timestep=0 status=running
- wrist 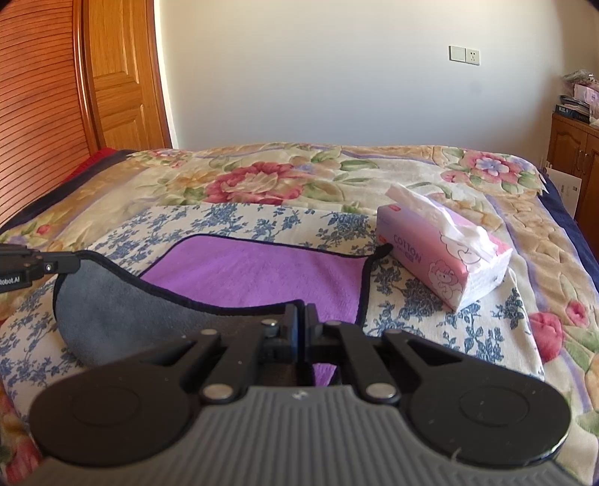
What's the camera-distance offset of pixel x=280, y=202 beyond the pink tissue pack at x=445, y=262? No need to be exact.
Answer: 28 centimeters
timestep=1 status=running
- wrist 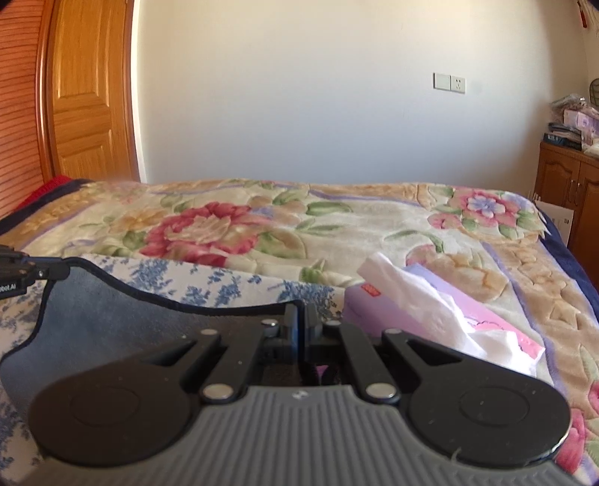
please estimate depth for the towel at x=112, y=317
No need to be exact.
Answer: 18 centimeters
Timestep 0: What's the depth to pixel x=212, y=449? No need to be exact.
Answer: 4 centimeters
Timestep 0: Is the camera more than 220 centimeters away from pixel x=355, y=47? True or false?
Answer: false
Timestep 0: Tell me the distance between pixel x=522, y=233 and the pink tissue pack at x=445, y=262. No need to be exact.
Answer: 30 centimeters
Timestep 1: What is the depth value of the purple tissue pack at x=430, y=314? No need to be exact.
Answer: 15 centimeters
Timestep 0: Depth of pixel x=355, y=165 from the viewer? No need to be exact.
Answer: 70 centimeters
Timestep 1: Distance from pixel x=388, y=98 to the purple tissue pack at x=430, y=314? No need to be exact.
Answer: 136 centimeters
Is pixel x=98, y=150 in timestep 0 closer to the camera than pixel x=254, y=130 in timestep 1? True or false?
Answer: true
